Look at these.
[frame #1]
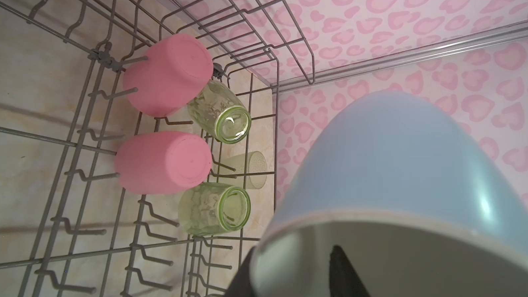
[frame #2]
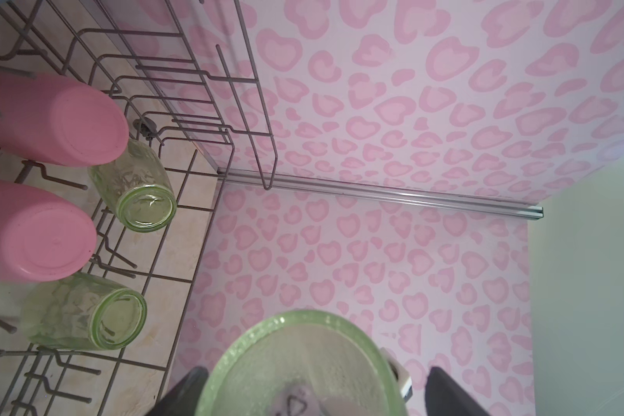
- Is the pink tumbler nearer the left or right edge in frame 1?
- Left
